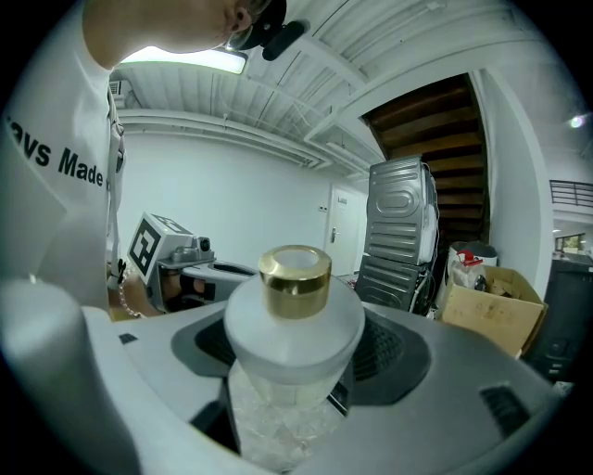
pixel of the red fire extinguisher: can't see any red fire extinguisher
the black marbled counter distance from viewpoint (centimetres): not in this picture
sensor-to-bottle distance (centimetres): 6.8
